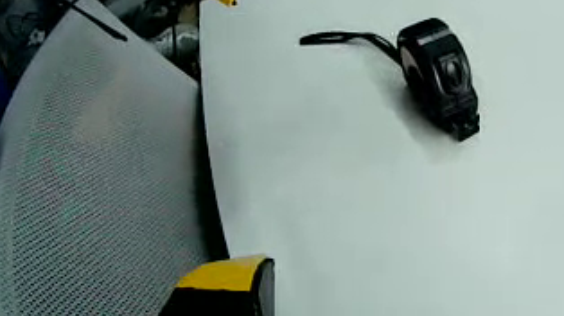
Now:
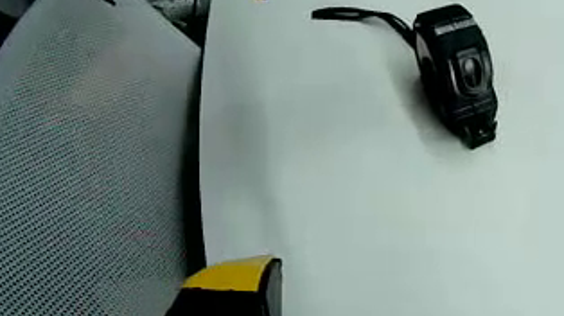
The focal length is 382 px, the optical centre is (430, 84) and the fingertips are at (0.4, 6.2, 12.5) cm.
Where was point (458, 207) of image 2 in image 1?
[454, 194]
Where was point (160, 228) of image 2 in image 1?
[182, 246]
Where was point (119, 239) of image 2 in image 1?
[145, 257]
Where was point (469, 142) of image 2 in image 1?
[457, 136]
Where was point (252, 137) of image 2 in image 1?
[259, 154]
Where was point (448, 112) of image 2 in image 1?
[436, 111]
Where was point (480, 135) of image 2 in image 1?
[466, 128]
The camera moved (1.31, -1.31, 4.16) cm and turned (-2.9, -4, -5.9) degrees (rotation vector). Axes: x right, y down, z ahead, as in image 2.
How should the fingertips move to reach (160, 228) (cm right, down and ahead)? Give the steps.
Same point in image 1: (182, 246)
Lens distortion: too large to triangulate
Depth by eye ≈ 24.5 cm
Right of the camera ≈ -22.7 cm
Down from the camera ≈ 12.2 cm
From the fingertips = (right, down, depth) − fingertips = (-22.7, 12.2, 24.5) − (0.4, 6.2, 12.5) = (-23.1, 6.0, 12.0) cm
Between the fingers? no
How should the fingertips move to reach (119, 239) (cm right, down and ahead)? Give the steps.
Same point in image 1: (145, 257)
Lens distortion: too large to triangulate
Depth by eye ≈ 19.4 cm
Right of the camera ≈ -23.0 cm
Down from the camera ≈ 11.5 cm
From the fingertips = (right, down, depth) − fingertips = (-23.0, 11.5, 19.4) − (0.4, 6.2, 12.5) = (-23.4, 5.3, 6.9) cm
Between the fingers? no
